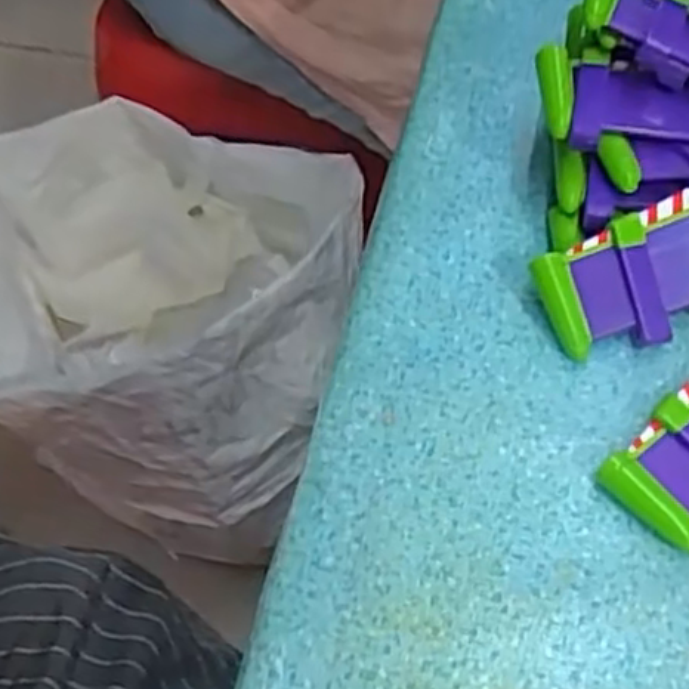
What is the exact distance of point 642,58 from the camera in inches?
12.78

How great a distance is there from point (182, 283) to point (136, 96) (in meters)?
0.188

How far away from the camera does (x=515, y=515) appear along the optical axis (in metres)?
0.292

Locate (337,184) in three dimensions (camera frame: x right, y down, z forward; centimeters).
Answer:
(-0.5, -13.3, 80.3)

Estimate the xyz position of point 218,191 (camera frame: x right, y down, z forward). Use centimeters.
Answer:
(-11.5, -14.0, 89.3)

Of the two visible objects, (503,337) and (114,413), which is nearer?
(503,337)

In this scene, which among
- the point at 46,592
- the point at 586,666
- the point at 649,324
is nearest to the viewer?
the point at 586,666

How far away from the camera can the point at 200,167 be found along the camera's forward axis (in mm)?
883

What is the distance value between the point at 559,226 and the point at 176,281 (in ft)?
1.781

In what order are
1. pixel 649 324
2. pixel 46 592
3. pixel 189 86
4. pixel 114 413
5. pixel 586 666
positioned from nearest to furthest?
1. pixel 586 666
2. pixel 649 324
3. pixel 46 592
4. pixel 114 413
5. pixel 189 86

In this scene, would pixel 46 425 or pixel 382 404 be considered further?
pixel 46 425

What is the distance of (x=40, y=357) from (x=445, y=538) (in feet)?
1.887

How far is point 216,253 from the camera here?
841 mm

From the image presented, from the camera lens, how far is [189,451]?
2.447 ft

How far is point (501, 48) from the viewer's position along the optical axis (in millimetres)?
406

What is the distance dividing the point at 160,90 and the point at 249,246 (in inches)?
6.39

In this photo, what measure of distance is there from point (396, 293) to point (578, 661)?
14.3 centimetres

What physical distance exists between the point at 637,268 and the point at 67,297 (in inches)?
25.11

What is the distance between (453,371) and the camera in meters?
0.322

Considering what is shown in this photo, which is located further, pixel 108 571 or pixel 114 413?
pixel 114 413

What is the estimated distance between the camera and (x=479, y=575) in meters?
0.281

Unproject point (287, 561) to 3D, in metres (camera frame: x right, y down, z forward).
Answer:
(-0.018, 0.067, 0.290)

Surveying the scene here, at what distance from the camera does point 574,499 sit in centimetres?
29.3
